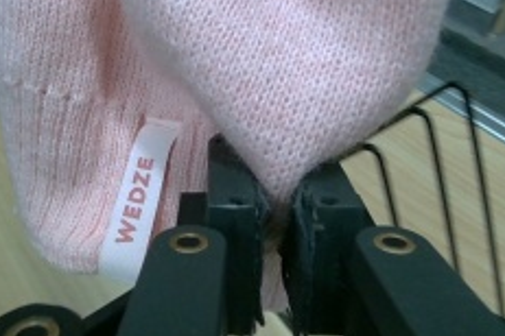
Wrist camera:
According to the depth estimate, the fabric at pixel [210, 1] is 8.6 centimeters from the camera.
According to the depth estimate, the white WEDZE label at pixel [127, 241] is 11.6 centimeters from the camera.
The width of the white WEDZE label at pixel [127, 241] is 1.0 centimeters.
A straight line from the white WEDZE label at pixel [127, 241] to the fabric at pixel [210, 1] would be 6.2 centimeters long.
